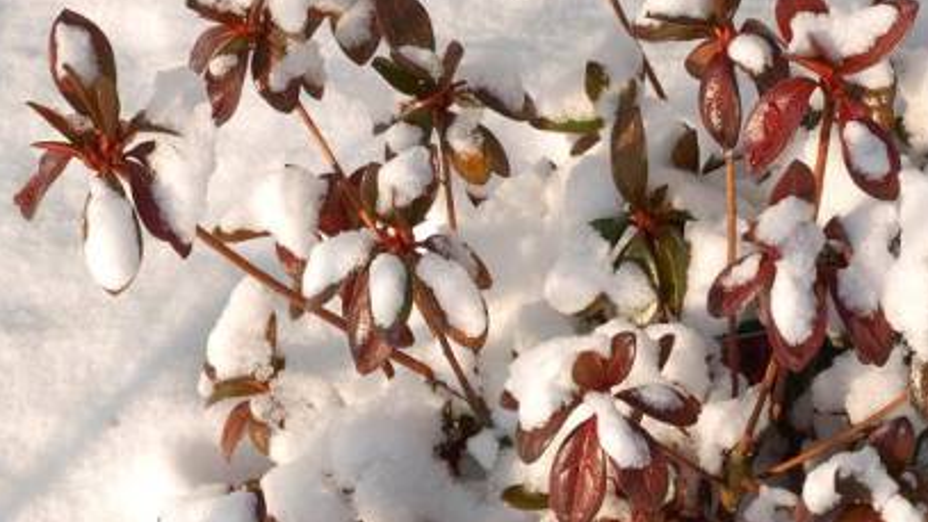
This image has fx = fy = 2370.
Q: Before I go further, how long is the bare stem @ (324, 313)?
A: The longest measurement of the bare stem @ (324, 313) is around 77 mm.
